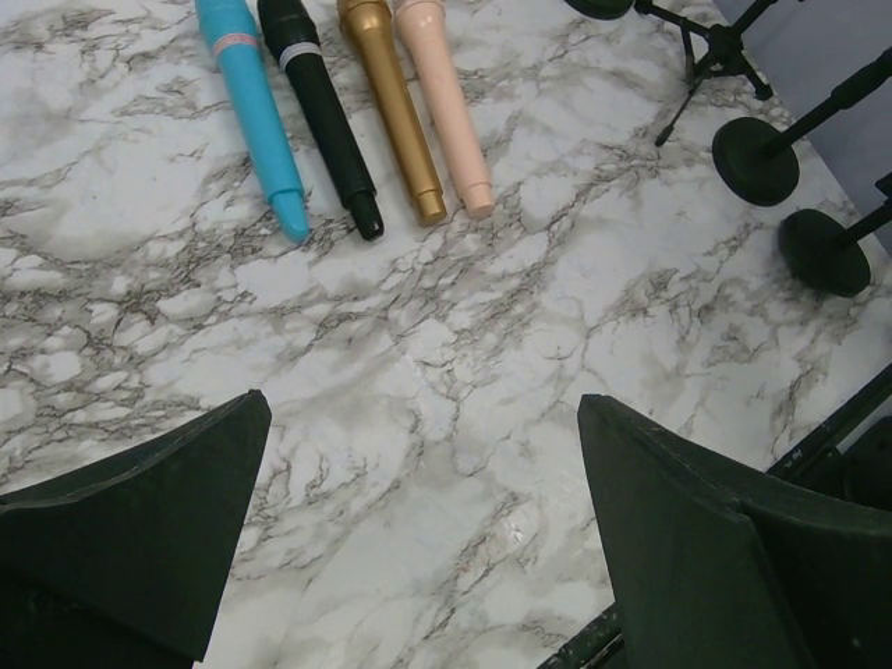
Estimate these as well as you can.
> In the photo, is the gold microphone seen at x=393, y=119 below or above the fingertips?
The gold microphone seen at x=393, y=119 appears above the fingertips in the photo.
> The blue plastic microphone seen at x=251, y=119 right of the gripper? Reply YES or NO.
NO
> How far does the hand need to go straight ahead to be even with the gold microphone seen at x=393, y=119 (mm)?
368 millimeters more.
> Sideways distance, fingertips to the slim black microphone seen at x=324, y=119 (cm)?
9.7 centimeters to the left to line up with the slim black microphone seen at x=324, y=119.
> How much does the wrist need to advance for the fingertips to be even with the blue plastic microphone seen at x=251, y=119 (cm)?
Estimated 33.1 centimeters.
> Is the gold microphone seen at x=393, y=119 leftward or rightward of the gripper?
Left, I think.
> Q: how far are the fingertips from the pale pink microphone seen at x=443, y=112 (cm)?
Distance is 40.7 centimeters.
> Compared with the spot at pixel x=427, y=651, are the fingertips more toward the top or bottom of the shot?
The fingertips are nearer the top of the shot than the spot at pixel x=427, y=651.
